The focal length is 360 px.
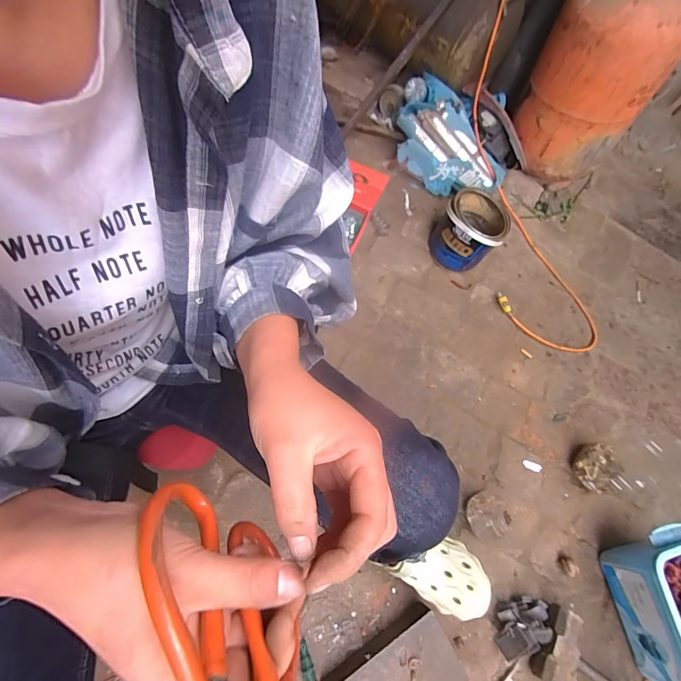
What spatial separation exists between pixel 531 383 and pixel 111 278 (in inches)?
36.43

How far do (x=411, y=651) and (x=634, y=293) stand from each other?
3.680 feet

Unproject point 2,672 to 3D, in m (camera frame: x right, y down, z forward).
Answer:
(-0.257, 0.253, 0.275)

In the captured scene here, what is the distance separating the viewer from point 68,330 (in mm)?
233

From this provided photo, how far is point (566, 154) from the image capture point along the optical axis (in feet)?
3.474

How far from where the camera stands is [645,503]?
792mm

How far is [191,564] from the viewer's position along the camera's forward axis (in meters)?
0.166

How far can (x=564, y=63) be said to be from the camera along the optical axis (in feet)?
3.079

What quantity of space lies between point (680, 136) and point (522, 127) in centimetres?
68.6

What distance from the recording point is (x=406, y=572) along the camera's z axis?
0.595 m

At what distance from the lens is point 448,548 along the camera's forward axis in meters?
0.614

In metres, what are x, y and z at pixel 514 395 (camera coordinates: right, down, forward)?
(0.426, 0.135, 0.884)

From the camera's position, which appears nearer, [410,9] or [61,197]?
[61,197]

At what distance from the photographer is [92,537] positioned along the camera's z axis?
6.60 inches

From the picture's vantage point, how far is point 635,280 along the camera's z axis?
111.7cm

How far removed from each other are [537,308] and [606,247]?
16.01 inches

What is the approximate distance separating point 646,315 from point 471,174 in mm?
654

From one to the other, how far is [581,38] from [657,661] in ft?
4.329

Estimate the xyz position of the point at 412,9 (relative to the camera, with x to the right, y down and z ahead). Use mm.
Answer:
(208, -951, 1036)

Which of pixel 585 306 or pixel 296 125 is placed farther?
pixel 585 306

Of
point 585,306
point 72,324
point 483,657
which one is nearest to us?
point 72,324

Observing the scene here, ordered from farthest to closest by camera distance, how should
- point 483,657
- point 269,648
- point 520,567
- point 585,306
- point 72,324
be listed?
point 585,306
point 520,567
point 483,657
point 72,324
point 269,648

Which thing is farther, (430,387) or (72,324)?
(430,387)
